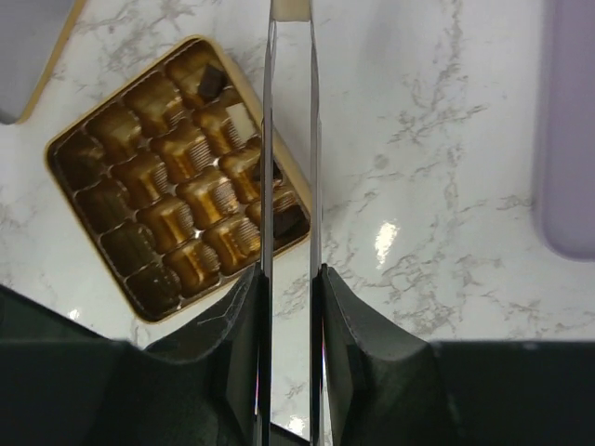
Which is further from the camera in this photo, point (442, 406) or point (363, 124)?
point (363, 124)

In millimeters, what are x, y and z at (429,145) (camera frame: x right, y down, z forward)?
(114, -67, 309)

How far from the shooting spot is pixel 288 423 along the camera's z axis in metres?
0.366

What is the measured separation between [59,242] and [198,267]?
6.46 inches

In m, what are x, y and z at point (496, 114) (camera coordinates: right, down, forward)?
(0.166, -0.090, 0.298)

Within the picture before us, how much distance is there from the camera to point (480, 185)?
0.307m

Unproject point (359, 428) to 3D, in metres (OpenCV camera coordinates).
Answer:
(0.012, 0.039, 0.069)

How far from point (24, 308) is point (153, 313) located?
0.189 meters

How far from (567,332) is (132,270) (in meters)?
0.385

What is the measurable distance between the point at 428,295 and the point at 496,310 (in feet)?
0.198

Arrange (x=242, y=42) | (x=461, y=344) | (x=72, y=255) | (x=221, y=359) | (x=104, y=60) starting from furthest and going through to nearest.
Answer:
(x=72, y=255)
(x=104, y=60)
(x=242, y=42)
(x=221, y=359)
(x=461, y=344)

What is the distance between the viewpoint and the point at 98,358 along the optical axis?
3.4 centimetres

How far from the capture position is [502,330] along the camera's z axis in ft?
1.052

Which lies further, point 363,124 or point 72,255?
point 72,255

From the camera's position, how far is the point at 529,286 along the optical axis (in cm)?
31.2

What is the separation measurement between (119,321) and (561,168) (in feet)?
1.435

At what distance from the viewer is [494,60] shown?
293 mm

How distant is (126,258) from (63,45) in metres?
0.218

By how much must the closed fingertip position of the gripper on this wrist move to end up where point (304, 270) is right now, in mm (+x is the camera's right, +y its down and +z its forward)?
(10, 23, 192)

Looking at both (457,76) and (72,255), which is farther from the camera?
(72,255)

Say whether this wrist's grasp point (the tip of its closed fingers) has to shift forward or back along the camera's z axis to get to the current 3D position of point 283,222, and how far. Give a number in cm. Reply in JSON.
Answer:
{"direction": "forward", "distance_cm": 16.1}

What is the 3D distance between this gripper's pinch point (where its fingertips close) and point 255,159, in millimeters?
183

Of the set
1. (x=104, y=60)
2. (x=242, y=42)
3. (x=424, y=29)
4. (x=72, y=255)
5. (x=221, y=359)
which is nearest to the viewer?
(x=221, y=359)

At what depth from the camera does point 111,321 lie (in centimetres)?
38.2

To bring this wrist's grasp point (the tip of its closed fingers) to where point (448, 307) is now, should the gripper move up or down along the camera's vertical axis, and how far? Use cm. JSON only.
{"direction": "down", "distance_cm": 5.4}

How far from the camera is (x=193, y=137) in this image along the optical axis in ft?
1.027

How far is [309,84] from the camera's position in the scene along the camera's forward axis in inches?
12.52
